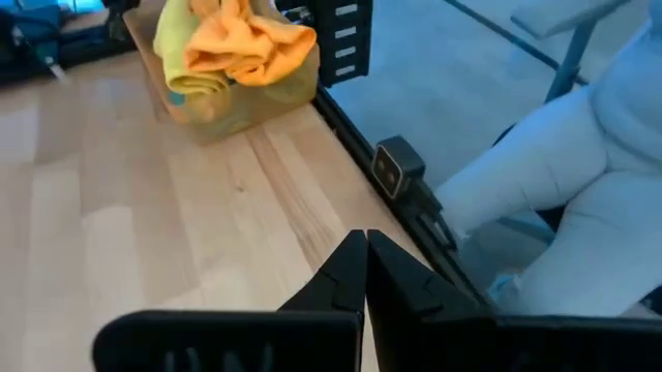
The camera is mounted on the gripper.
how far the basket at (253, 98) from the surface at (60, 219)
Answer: roughly 0.239 metres
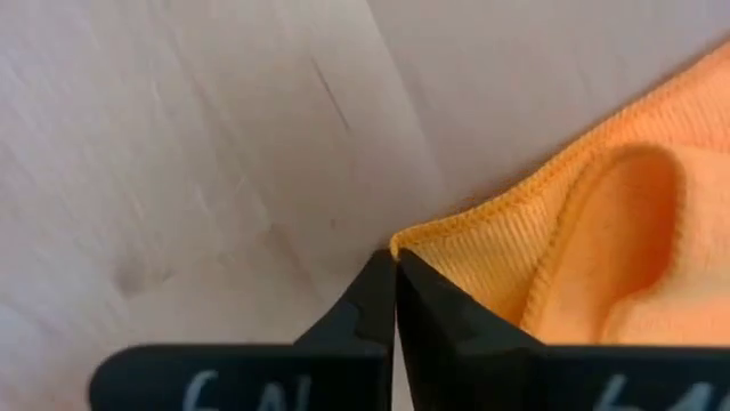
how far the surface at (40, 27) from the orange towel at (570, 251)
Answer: roughly 0.144 metres
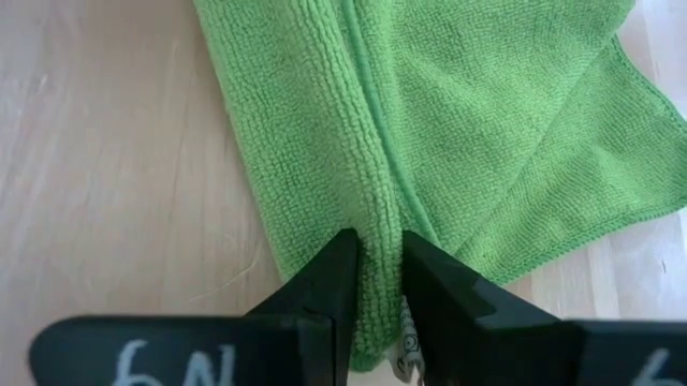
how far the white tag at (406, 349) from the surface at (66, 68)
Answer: roughly 0.132 metres
